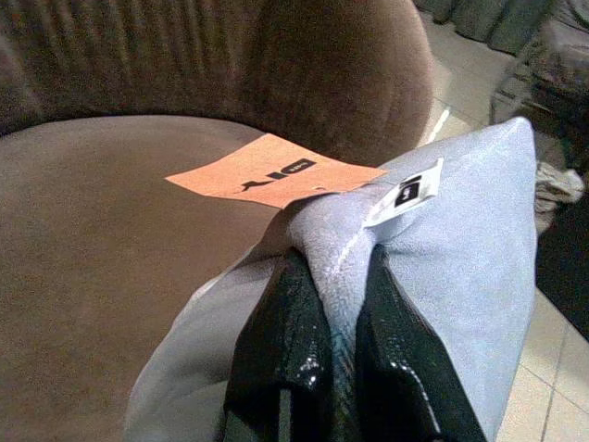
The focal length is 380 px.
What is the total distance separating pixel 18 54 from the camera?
52.3 cm

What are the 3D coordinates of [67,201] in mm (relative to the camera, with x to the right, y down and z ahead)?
(-286, -24, 474)

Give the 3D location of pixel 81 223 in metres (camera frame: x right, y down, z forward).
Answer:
(-0.256, 0.004, 0.451)

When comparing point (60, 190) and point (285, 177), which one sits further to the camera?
point (60, 190)

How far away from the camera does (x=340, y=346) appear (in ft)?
0.21

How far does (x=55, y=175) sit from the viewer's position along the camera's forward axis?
0.51 meters

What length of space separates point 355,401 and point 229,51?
656 millimetres

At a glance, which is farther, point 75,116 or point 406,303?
point 75,116

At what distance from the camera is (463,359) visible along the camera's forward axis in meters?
0.11

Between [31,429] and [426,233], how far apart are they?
40.1 cm

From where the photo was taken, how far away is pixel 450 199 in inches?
5.36

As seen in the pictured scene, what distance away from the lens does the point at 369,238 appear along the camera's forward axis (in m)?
0.08

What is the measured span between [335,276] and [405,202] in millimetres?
35

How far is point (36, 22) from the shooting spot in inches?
20.35

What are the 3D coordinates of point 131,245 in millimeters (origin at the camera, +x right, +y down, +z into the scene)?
(-191, 29, 444)

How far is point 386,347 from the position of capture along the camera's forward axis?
60 millimetres

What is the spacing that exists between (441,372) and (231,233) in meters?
0.44

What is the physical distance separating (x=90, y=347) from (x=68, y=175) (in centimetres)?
25.5

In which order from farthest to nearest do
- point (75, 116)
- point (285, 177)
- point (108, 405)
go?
point (75, 116) > point (108, 405) > point (285, 177)

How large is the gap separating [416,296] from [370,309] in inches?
1.81

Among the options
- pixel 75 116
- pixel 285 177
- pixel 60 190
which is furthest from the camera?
pixel 75 116

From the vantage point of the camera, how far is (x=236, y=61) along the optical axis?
0.64 metres

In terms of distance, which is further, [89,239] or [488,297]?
[89,239]
